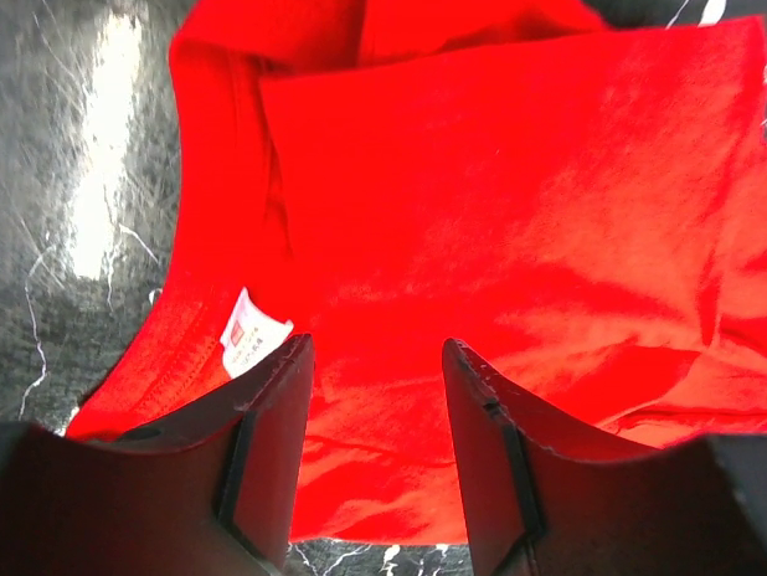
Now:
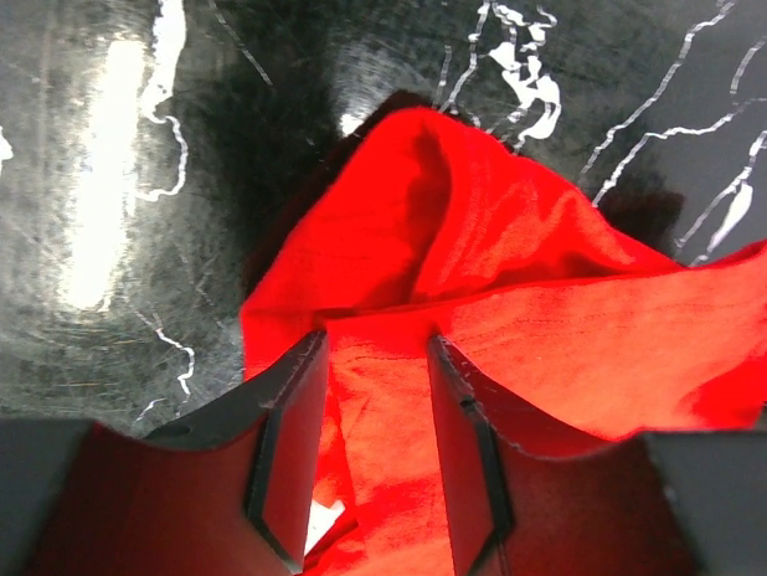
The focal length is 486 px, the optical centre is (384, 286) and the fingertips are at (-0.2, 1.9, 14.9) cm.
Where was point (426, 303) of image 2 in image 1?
[375, 67]
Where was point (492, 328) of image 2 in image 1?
[446, 103]
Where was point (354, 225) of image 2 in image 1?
out of view
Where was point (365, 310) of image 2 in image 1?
[307, 71]
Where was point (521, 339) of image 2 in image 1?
[479, 122]
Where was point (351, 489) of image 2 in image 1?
[307, 313]
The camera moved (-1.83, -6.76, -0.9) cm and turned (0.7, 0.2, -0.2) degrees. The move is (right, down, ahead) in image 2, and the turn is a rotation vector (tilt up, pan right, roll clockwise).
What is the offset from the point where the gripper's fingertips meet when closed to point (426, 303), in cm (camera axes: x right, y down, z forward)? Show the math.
In image 1: (375, 67)
Lens distortion: small
Without the rotation = (375, 67) rotated by (-0.7, -0.2, 0.2) degrees = (374, 74)
Disparity in y = 74 - 303 = -229 px
Pixels from centre = 74 - 286 = -212 px
Depth = (focal length × move down - pixels from centre × move ahead) / disparity = (486 × (-6.76) - (-212) × (-0.9)) / (-229) = (-3285.36 - 190.8) / (-229) = -3476.16 / (-229) = 15.2 cm
Right of the camera = (x - centre x) × depth / focal length = (426 - 384) × 15.2 / 486 = 1.3 cm
Down from the camera = (y - centre y) × depth / focal length = (303 - 286) × 15.2 / 486 = 0.5 cm
Offset = (right, down, depth) - fingertips = (1.3, 0.5, 15.2) - (-0.2, 1.9, 14.9) = (1.5, -1.4, 0.3) cm
Would the fingertips close on that exact spot? maybe
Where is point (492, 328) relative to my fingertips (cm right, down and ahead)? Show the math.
In image 1: (446, 103)
Lens distortion: small
Without the rotation = (446, 103) rotated by (-0.7, -0.2, 0.2) degrees = (445, 110)
Disparity in y = 110 - 328 = -218 px
Pixels from centre = 110 - 286 = -176 px
Depth = (focal length × move down - pixels from centre × move ahead) / disparity = (486 × (-6.76) - (-176) × (-0.9)) / (-218) = (-3285.36 - 158.4) / (-218) = -3443.76 / (-218) = 15.8 cm
Right of the camera = (x - centre x) × depth / focal length = (492 - 384) × 15.8 / 486 = 3.5 cm
Down from the camera = (y - centre y) × depth / focal length = (328 - 286) × 15.8 / 486 = 1.4 cm
Offset = (right, down, depth) - fingertips = (3.5, 1.4, 15.8) - (-0.2, 1.9, 14.9) = (3.7, -0.5, 0.9) cm
Would the fingertips close on that exact spot? maybe
